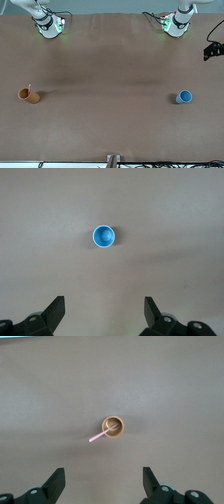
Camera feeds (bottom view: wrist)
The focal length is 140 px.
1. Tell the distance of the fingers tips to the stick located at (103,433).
About 338 mm.
